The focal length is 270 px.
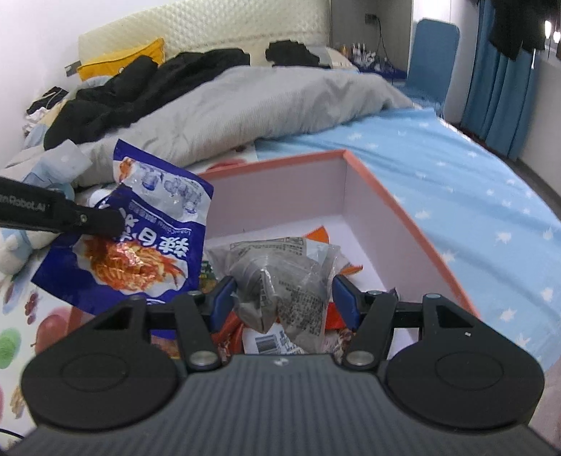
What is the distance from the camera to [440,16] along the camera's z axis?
1.120m

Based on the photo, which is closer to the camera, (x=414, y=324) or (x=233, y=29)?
(x=414, y=324)

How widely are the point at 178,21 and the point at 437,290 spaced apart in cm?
193.2

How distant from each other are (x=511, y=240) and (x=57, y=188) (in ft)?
2.931

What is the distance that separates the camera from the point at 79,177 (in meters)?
0.500

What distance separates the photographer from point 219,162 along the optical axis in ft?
1.830

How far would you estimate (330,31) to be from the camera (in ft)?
5.014

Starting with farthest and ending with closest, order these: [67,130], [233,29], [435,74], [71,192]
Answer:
[233,29] > [435,74] > [67,130] > [71,192]

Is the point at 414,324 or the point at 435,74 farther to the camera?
the point at 435,74

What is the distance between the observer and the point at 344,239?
15.20 inches

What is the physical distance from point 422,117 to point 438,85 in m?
0.868

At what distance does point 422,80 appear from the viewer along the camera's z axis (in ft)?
4.349

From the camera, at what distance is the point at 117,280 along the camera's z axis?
5.92 inches

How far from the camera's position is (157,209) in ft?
0.607

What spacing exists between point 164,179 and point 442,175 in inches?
20.61

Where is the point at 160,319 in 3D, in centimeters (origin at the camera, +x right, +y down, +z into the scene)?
(-4.2, 3.2, 8.3)

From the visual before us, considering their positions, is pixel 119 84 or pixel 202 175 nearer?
pixel 202 175

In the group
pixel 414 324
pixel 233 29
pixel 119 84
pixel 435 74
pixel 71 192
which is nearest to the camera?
pixel 414 324

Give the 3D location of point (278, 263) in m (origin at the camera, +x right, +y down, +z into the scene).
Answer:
(-0.001, 0.018, 0.132)

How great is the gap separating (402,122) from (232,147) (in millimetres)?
484

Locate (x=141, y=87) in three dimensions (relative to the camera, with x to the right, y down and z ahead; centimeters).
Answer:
(-44.6, -44.2, 68.1)

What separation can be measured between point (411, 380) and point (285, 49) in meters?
1.469

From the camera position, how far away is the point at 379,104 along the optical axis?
2.178ft
